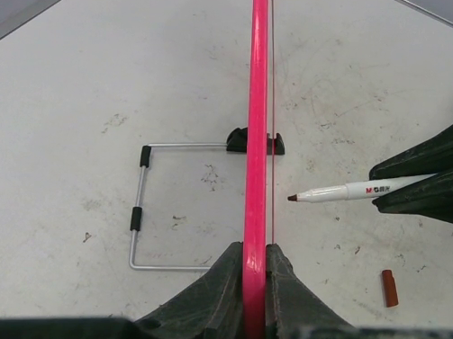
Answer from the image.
(1) tool tip to the marker, distance please
A rough figure will do.
Solution: Approximately 91mm.
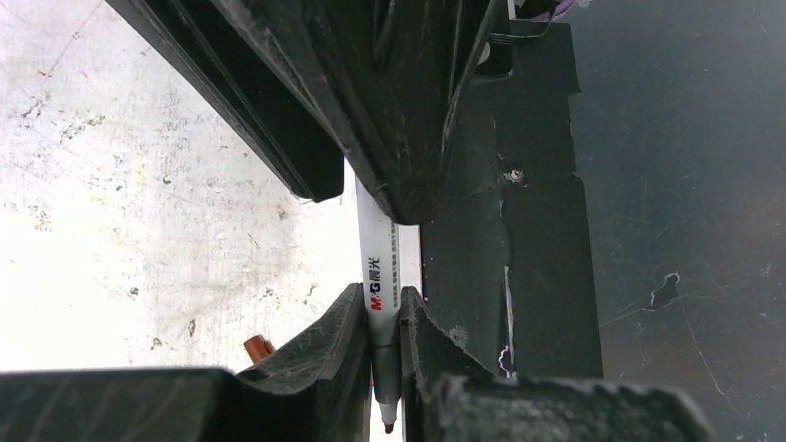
(2) tool tip to the marker near (376, 227), distance please
A rough figure will do.
Solution: Approximately 47mm.
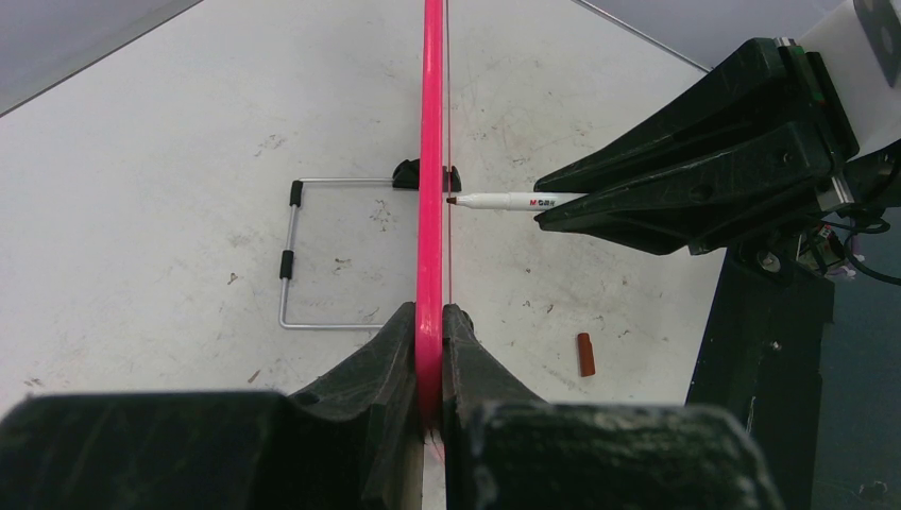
(3) tool tip to the marker, distance please
A rough figure will do.
Solution: Approximately 112mm.
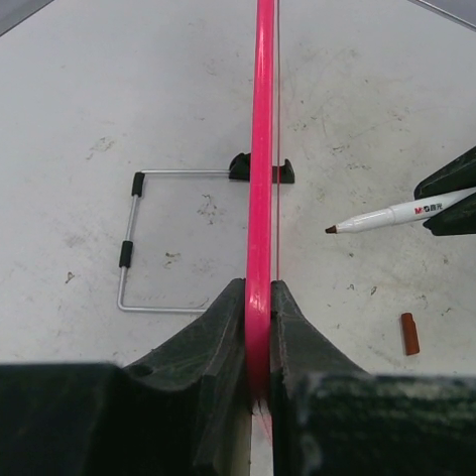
(4) tool tip to the marker, distance please
A rough figure will do.
Solution: Approximately 94mm.
